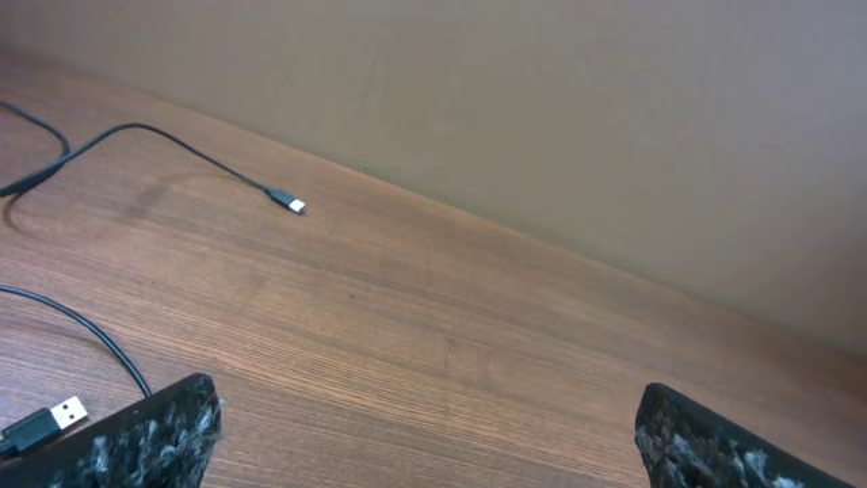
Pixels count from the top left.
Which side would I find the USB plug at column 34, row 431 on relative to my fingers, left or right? left
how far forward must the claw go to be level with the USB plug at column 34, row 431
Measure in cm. 7.7 centimeters
